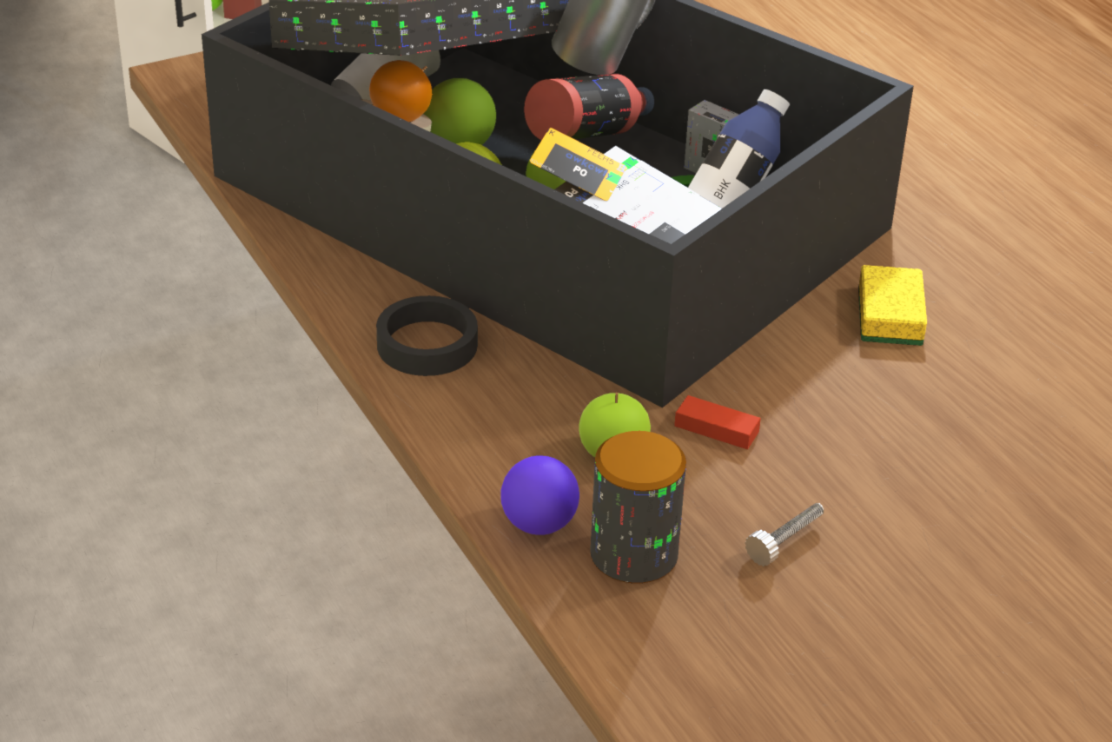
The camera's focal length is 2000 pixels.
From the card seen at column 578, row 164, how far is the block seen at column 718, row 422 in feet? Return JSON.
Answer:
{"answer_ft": 1}
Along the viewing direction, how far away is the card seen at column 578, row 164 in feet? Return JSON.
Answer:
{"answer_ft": 6}
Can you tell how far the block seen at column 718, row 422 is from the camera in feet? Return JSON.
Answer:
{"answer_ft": 6}
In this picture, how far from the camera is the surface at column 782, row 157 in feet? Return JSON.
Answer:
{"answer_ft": 7}
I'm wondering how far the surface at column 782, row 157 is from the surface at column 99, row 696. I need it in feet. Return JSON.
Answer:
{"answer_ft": 4}
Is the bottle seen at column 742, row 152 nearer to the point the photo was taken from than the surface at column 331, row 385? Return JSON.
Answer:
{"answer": true}
